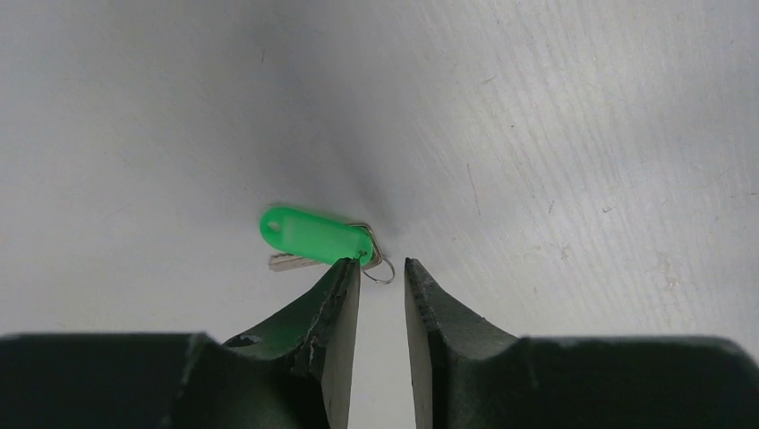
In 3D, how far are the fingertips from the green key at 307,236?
3.5 centimetres
